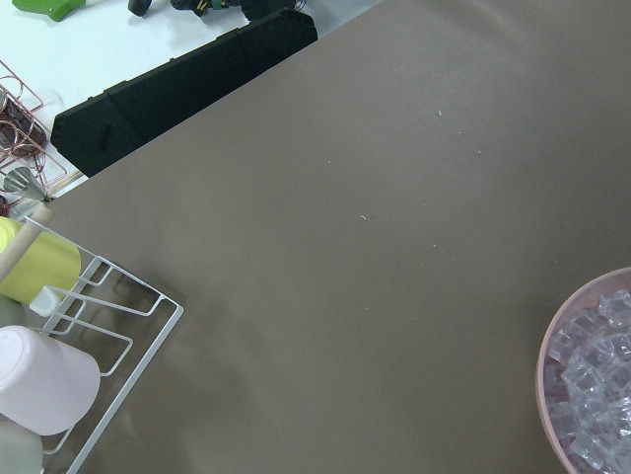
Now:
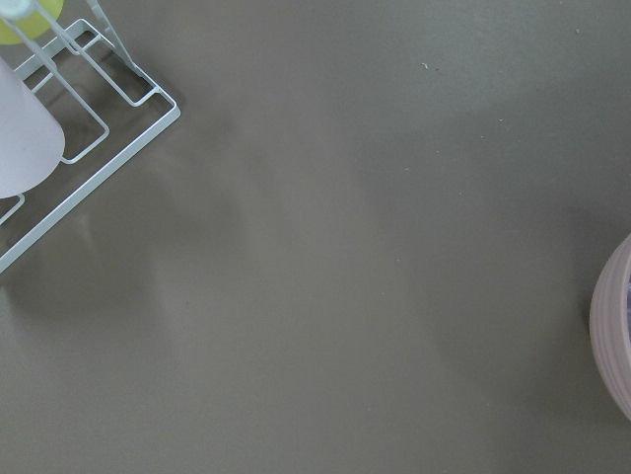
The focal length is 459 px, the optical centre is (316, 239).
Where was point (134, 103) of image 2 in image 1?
[146, 313]
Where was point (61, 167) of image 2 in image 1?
[102, 381]
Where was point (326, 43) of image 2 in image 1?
[283, 221]
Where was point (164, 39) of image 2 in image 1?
[160, 252]
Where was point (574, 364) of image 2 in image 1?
[551, 446]
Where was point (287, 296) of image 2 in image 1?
[296, 444]
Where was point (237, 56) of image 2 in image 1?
[217, 251]
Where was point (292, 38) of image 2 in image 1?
[256, 224]
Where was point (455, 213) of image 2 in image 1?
[416, 335]
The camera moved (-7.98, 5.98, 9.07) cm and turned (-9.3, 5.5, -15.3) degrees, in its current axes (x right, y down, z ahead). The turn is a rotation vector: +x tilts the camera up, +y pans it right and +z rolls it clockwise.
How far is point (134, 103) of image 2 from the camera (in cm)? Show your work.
In image 1: (146, 313)
Lens distortion: small
With the camera's turn undone = (146, 313) rotated by (9.3, -5.5, 15.3) degrees = (91, 185)
Shift in y = 185 − 103 = 82 px
Pixels from centre = 185 − 239 = -54 px
Depth = (focal length × move down − pixels from centre × move ahead) / shift = (459 × 5.98 − (-54) × 9.07) / 82 = (2744.82 − (-489.78)) / 82 = 3234.6 / 82 = 39.4 cm
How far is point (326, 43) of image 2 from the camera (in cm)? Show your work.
In image 1: (283, 221)
Lens distortion: small
With the camera's turn undone = (283, 221) rotated by (9.3, -5.5, 15.3) degrees = (254, 131)
Shift in y = 131 − 43 = 88 px
Pixels from centre = 131 − 239 = -108 px
Depth = (focal length × move down − pixels from centre × move ahead) / shift = (459 × 5.98 − (-108) × 9.07) / 88 = (2744.82 − (-979.56)) / 88 = 3724.38 / 88 = 42.3 cm
